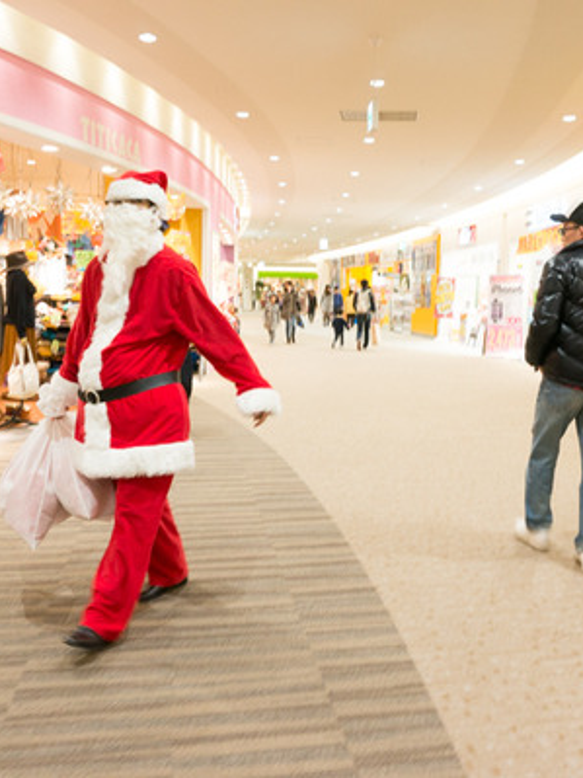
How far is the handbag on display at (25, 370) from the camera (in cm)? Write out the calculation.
Opposite edges: (22, 338), (22, 400)
Physical size ≈ 29.6 cm
Size in pixels = 400 - 338 = 62 px
Focal length ≈ 720 px
Distance from the camera = focal length × physical size / size in pixels = 720 × 29.6 / 62 = 343.7 cm
